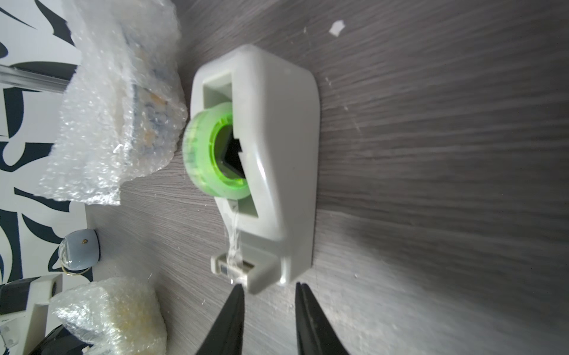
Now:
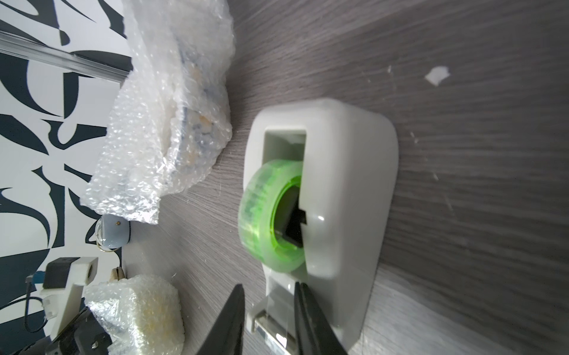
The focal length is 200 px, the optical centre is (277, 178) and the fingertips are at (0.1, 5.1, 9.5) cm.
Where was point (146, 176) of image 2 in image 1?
[102, 156]
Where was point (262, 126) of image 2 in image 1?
[200, 81]
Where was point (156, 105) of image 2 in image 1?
[105, 88]
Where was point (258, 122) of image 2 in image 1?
[197, 79]
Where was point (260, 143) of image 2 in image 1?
[201, 97]
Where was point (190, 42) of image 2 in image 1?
[133, 25]
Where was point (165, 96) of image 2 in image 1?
[113, 77]
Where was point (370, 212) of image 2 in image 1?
[298, 142]
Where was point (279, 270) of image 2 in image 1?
[229, 197]
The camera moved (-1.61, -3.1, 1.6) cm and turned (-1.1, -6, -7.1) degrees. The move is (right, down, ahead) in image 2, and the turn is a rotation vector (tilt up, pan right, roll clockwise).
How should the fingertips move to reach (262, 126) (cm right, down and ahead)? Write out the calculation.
In image 1: (200, 81)
Lens distortion: small
Without the rotation = (200, 81) rotated by (1.1, 6, 7.1) degrees = (235, 72)
Parallax in y = 72 − 126 = -54 px
Pixels from centre = 72 − 178 = -106 px
Depth = (focal length × move down − pixels from centre × move ahead) / parallax = (200 × (-3.1) − (-106) × 1.6) / (-54) = (-620 − (-169.6)) / (-54) = -450.4 / (-54) = 8.3 cm
Right of the camera ≈ -0.6 cm
Down from the camera ≈ -2.0 cm
Offset = (right, down, depth) − fingertips = (-0.6, -2.0, 8.3) − (0.1, 5.1, 9.5) = (-0.7, -7.1, -1.2) cm
If I closed now, would that point be between the fingertips? no
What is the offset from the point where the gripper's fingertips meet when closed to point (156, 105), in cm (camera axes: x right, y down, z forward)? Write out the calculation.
In image 1: (105, 88)
Lens distortion: small
Without the rotation = (105, 88) rotated by (1.1, 6, 7.1) degrees = (149, 72)
Parallax in y = 72 − 105 = -33 px
Pixels from centre = 72 − 178 = -106 px
Depth = (focal length × move down − pixels from centre × move ahead) / parallax = (200 × (-3.1) − (-106) × 1.6) / (-33) = (-620 − (-169.6)) / (-33) = -450.4 / (-33) = 13.6 cm
Right of the camera ≈ -8.2 cm
Down from the camera ≈ -4.7 cm
Offset = (right, down, depth) − fingertips = (-8.2, -4.7, 13.6) − (0.1, 5.1, 9.5) = (-8.3, -9.8, 4.1) cm
If I closed now, would that point be between the fingertips? no
